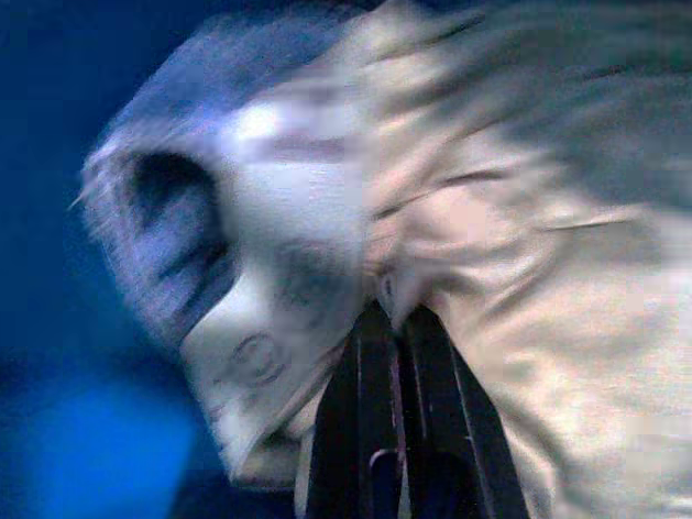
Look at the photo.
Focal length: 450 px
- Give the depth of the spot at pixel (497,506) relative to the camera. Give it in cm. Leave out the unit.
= 6.2
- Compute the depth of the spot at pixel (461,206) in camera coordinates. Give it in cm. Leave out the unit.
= 10.5
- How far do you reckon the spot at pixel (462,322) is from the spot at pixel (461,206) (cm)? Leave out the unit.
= 2.8
